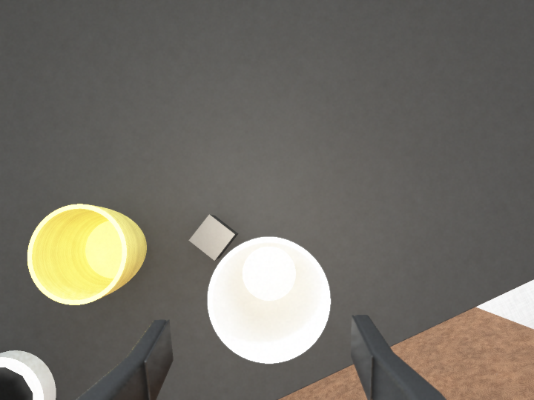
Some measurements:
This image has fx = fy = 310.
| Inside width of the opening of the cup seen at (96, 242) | 77 mm |
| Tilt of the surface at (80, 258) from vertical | 16 deg |
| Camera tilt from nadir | 5 deg |
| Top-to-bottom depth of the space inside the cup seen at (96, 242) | 64 mm |
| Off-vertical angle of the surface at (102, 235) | 90 deg |
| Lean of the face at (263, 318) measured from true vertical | 6 deg |
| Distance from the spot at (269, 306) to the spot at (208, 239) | 90 mm |
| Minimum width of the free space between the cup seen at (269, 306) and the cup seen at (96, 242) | 83 mm |
